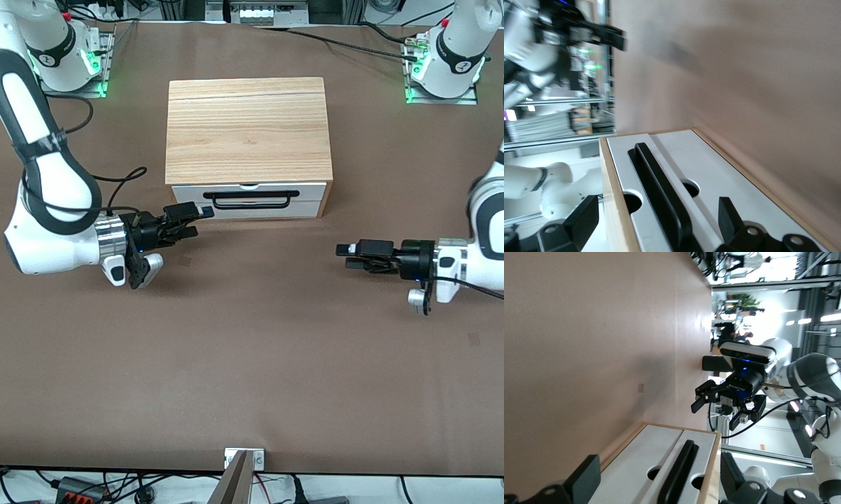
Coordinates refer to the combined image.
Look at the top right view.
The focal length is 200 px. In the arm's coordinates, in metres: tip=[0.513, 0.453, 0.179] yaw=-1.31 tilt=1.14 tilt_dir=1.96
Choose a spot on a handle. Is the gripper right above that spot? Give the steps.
Handle: pixel (660, 195)
Going straight down, the gripper lands at: (802, 160)
Error right in the picture ≈ -0.065 m
Error up in the picture ≈ -0.038 m
Picture right, in the arm's axes = (cos(yaw), sin(yaw)) = (cos(-1.31), sin(-1.31)) = (0.258, -0.966)
Picture up, in the arm's axes = (-sin(yaw), cos(yaw)) = (0.966, 0.258)
Move = error right × picture right + error up × picture up = -0.065 × (0.258, -0.966) + (-0.038) × (0.966, 0.258) = (-0.053, 0.053) m
Target = tip + move = (0.513, 0.453) + (-0.053, 0.053) = (0.460, 0.506) m
Distance to move = √((-0.053)² + 0.053²) = 0.075 m
Lined up (within 0.02 m)? 0.075 ≥ 0.02, so no
